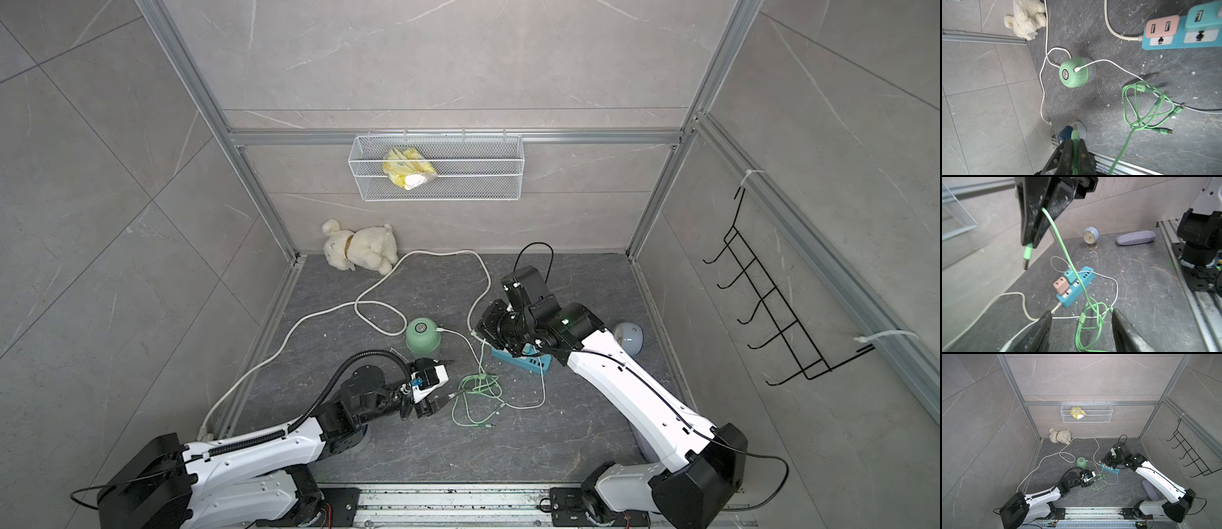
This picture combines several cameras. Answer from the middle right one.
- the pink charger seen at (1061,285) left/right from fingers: Left by 6.5 centimeters
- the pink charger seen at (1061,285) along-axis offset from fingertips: 18.0 centimeters
